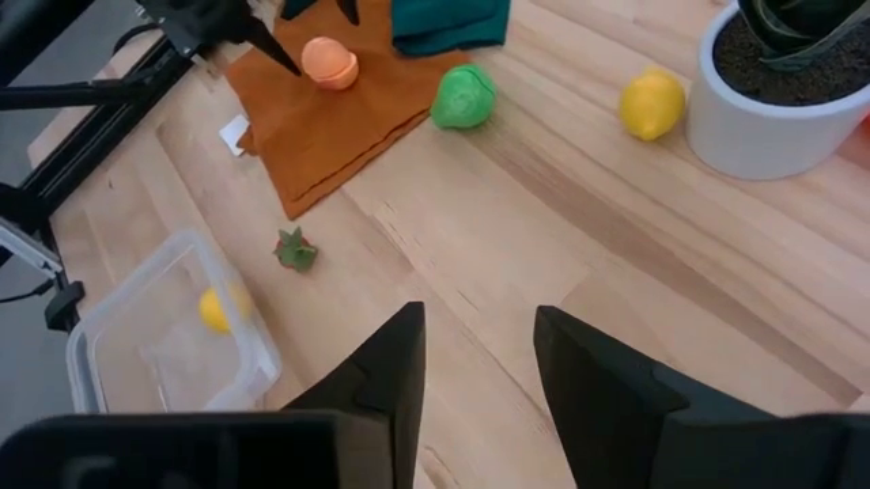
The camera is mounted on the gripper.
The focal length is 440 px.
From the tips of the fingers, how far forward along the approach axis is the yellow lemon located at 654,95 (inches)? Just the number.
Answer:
9
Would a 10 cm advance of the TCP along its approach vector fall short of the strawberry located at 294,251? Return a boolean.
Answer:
True
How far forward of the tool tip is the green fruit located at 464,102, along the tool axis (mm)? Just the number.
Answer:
289
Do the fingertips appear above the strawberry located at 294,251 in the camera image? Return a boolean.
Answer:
False
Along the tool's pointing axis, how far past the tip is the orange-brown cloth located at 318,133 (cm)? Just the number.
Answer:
38
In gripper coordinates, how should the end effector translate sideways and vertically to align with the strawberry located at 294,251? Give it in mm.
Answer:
left 133, down 85
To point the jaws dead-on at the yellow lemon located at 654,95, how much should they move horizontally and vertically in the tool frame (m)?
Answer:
right 0.14, up 0.05
